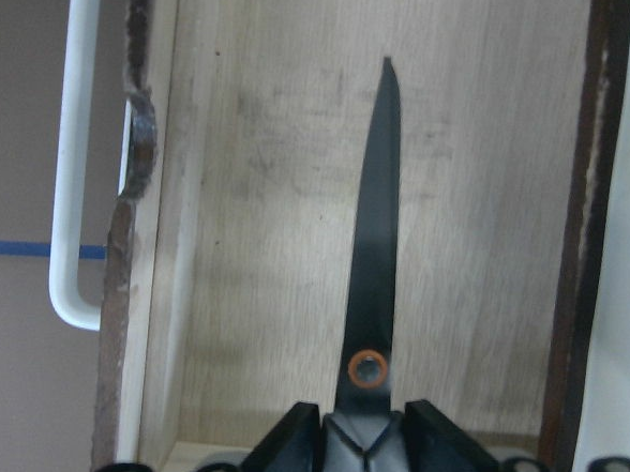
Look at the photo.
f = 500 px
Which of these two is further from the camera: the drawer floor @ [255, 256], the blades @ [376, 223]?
The drawer floor.
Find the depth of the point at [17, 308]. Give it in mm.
Around 364 millimeters.
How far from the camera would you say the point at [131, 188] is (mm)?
Around 202 millimeters.
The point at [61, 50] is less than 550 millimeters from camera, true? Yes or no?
Yes.
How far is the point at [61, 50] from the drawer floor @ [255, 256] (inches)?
Around 8.6 inches.
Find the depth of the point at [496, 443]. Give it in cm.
Around 27.8 centimeters.
